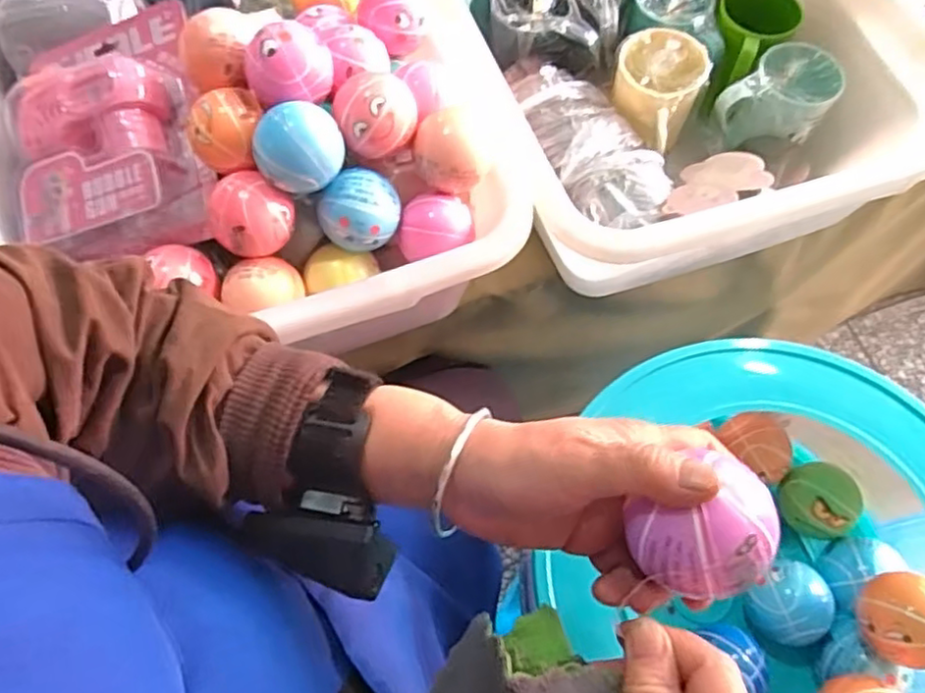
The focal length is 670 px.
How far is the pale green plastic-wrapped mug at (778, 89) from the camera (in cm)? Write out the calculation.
Opposite edges: (726, 149), (831, 53)
True size: about 14.3 cm
Size in the image = sqrt((831 - 726)^2 + (149 - 53)^2) = 142 px
Depth = focal length * true size / size in the image = 670 * 14.3 / 142 = 67.5 cm
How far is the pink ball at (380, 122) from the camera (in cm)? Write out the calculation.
Opposite edges: (375, 73), (375, 160)
True size: about 6.4 cm
Size in the image = 160 - 73 = 87 px
Depth = focal length * true size / size in the image = 670 * 6.4 / 87 = 49.3 cm
